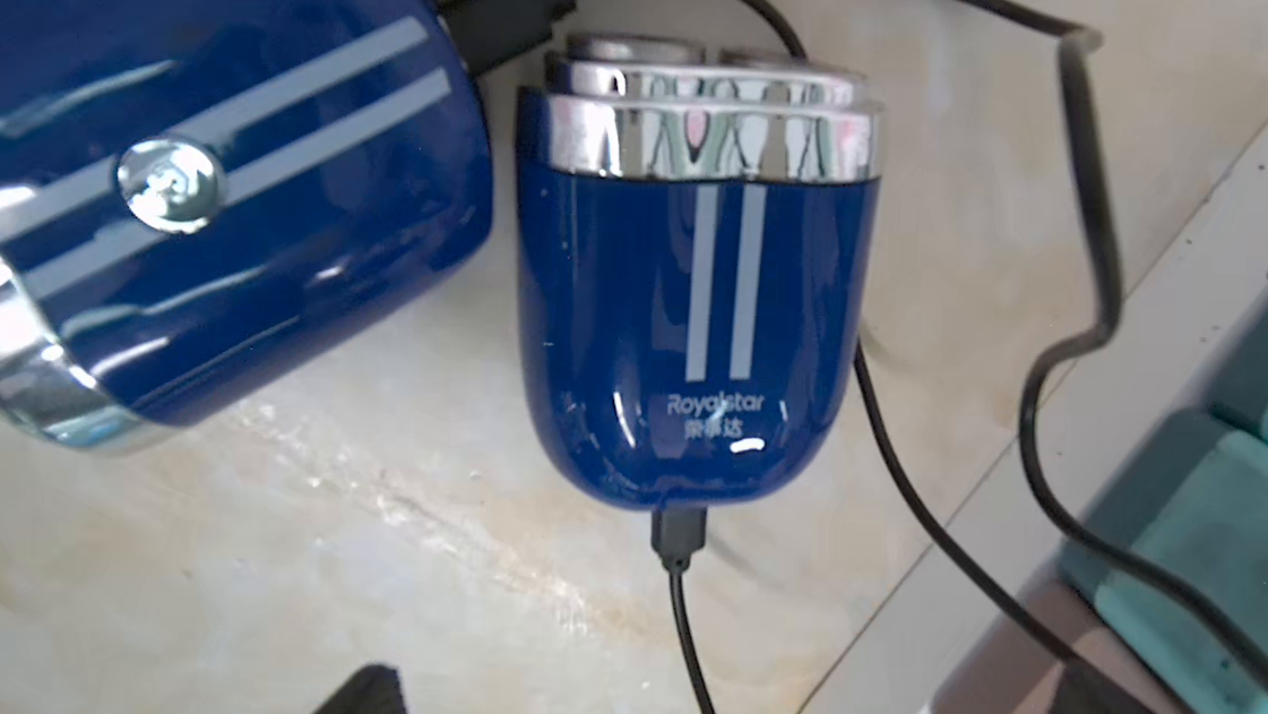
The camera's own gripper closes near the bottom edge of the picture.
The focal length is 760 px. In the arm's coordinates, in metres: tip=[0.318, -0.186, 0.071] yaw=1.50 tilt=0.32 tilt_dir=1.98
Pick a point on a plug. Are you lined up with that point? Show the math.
Plug: at (678, 535)
Spot straight below the gripper: (666, 519)
Gap right in the picture ~ 0.002 m
Gap up in the picture ~ -0.004 m
Picture right, in the arm's axes = (cos(yaw), sin(yaw)) = (cos(1.50), sin(1.50)) = (0.071, 0.997)
Picture up, in the arm's axes = (-sin(yaw), cos(yaw)) = (-0.997, 0.071)
Move = gap right * picture right + gap up * picture up = 0.002 * (0.071, 0.997) + (-0.004) * (-0.997, 0.071) = (0.004, 0.002) m
New position = tip + move = (0.318, -0.186) + (0.004, 0.002) = (0.322, -0.184) m
Distance to move = sqrt(0.004**2 + 0.002**2) = 0.004 m
Lined up (within 0.02 m)? 0.004 < 0.02, so yes
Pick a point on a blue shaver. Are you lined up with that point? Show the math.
Blue shaver: at (692, 324)
Spot straight below the gripper: (666, 519)
Gap right in the picture ~ 0.002 m
Gap up in the picture ~ 0.039 m
Picture right, in the arm's axes = (cos(yaw), sin(yaw)) = (cos(1.50), sin(1.50)) = (0.071, 0.997)
Picture up, in the arm's axes = (-sin(yaw), cos(yaw)) = (-0.997, 0.071)
Move = gap right * picture right + gap up * picture up = 0.002 * (0.071, 0.997) + 0.039 * (-0.997, 0.071) = (-0.039, 0.005) m
New position = tip + move = (0.318, -0.186) + (-0.039, 0.005) = (0.279, -0.181) m
Distance to move = sqrt((-0.039)**2 + 0.005**2) = 0.039 m
Lined up (within 0.02 m)? 0.039 >= 0.02, so no
